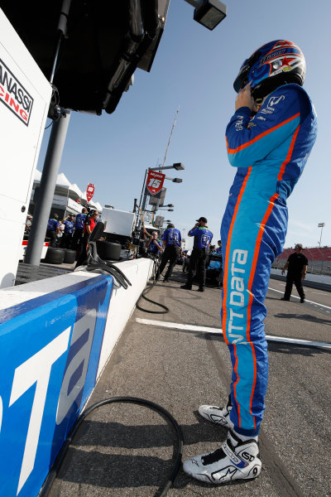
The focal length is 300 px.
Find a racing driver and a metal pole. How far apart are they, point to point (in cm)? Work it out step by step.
Racing driver: pixel (256, 238), depth ≈ 116.6 cm
Metal pole: pixel (47, 189), depth ≈ 324.0 cm
Offset in the image plane ≈ 173.3 cm
Depth offset = 324.0 - 116.6 = 207.4 cm
Total distance = √(offset in the image plane² + depth offset²) = √(173.3² + 207.4²) = 270.3 cm
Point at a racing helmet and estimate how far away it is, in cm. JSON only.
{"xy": [271, 68], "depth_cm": 126.7}
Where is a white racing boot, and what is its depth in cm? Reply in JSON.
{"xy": [227, 461], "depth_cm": 113.5}
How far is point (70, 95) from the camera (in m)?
2.548
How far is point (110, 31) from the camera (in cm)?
201.5
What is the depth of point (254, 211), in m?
1.182
